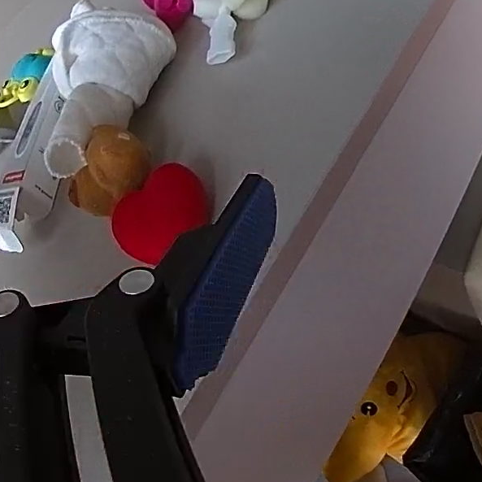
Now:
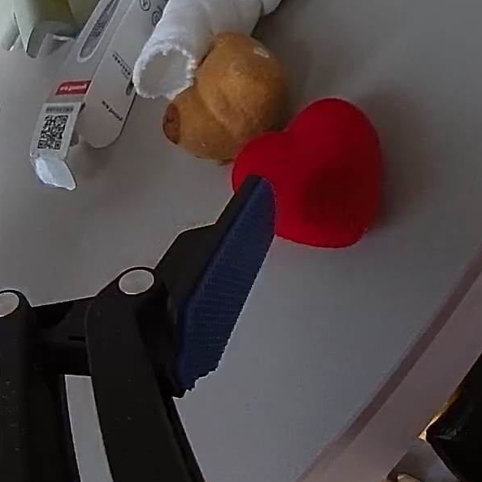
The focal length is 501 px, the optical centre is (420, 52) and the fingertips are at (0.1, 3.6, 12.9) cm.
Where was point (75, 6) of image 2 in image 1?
[13, 114]
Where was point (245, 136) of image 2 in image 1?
[120, 196]
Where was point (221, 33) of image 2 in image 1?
[98, 126]
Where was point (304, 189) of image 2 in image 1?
[150, 227]
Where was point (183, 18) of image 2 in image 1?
[70, 119]
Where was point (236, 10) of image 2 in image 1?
[110, 108]
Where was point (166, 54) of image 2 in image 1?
[60, 146]
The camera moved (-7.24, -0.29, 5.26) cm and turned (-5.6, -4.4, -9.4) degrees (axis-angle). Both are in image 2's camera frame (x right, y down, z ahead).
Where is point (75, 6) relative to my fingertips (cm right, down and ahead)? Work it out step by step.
In image 1: (13, 114)
Lens distortion: too large to triangulate
Depth ≈ 26.0 cm
Right of the camera ≈ -21.8 cm
Down from the camera ≈ -2.9 cm
Offset = (right, down, depth) − fingertips = (-21.8, -2.9, 26.0) − (0.1, 3.6, 12.9) = (-21.9, -6.5, 13.1) cm
Is that point where the fingertips would close? no
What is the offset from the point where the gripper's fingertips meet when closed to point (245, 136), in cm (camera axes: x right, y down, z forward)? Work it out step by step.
In image 1: (120, 196)
Lens distortion: too large to triangulate
Depth ≈ 15.7 cm
Right of the camera ≈ -5.8 cm
Down from the camera ≈ 2.8 cm
Offset = (right, down, depth) − fingertips = (-5.8, 2.8, 15.7) − (0.1, 3.6, 12.9) = (-5.9, -0.8, 2.8) cm
Is that point where the fingertips would close? no
